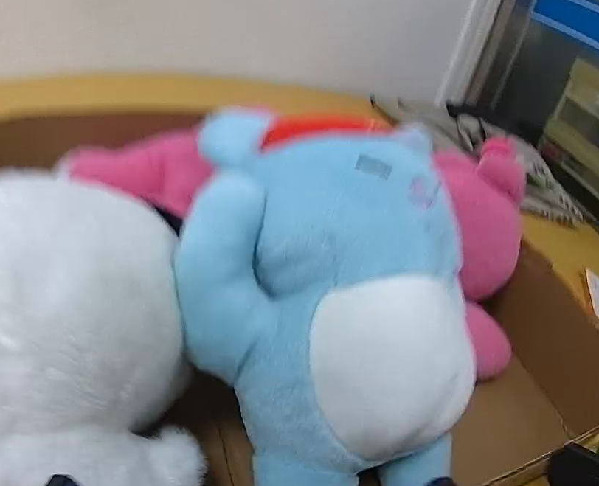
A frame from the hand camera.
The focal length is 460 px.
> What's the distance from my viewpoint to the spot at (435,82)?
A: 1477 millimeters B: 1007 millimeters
B: 1007 millimeters
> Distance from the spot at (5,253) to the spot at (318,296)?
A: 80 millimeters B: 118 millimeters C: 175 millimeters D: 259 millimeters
B: 118 millimeters
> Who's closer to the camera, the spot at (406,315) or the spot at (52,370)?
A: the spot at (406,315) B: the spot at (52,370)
B: the spot at (52,370)
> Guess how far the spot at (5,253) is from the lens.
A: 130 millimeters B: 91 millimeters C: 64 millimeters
A: 130 millimeters
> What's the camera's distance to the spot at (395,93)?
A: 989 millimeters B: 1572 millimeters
A: 989 millimeters
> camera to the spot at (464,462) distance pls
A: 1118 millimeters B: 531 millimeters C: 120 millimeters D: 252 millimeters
D: 252 millimeters
